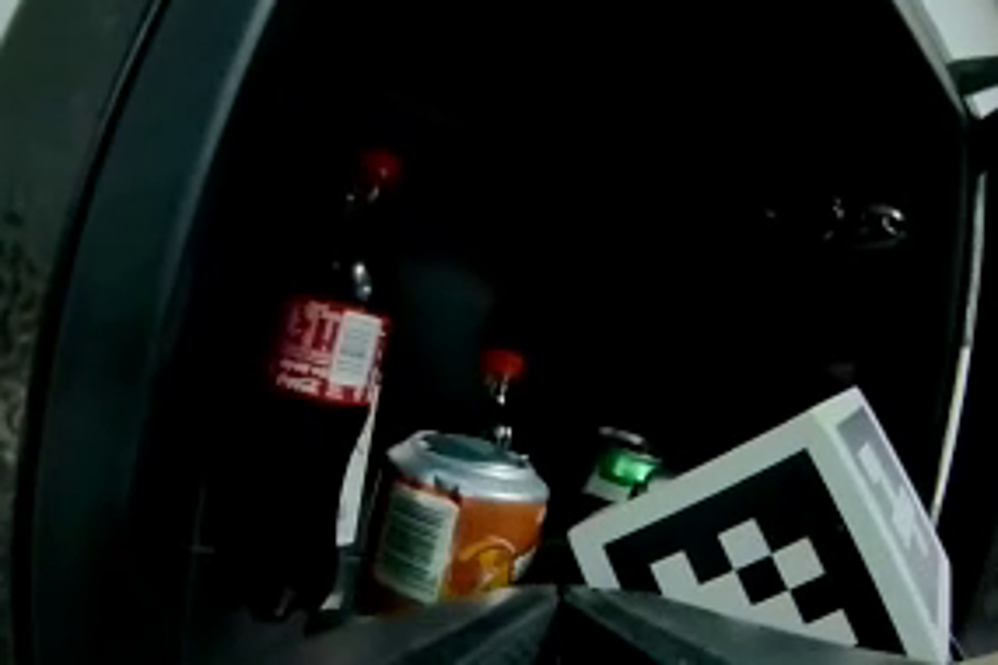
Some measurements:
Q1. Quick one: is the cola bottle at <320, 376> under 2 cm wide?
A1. No.

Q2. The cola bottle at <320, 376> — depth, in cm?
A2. The cola bottle at <320, 376> sits about 22.8 cm away.

